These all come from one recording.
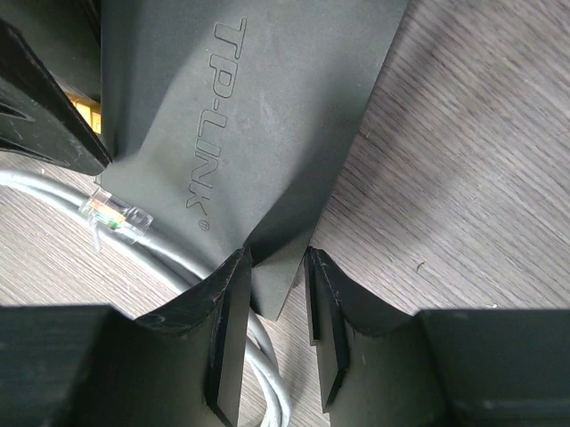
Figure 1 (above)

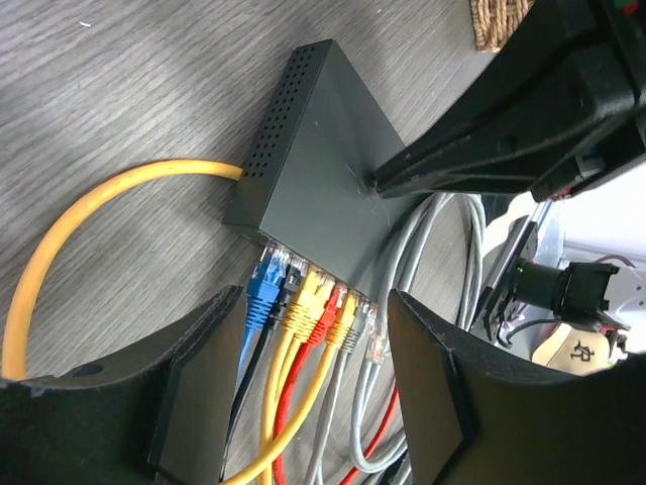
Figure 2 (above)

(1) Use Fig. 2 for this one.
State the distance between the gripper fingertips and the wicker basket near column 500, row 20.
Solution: 0.311 metres.
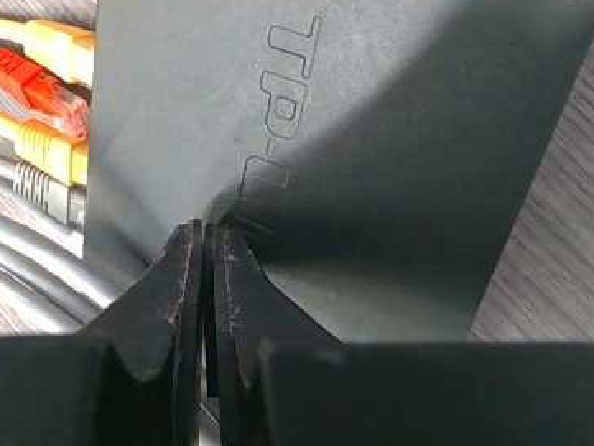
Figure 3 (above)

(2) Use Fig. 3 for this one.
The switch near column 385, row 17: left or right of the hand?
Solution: Right.
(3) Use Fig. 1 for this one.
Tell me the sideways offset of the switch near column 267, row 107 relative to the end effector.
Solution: Left by 0.004 metres.
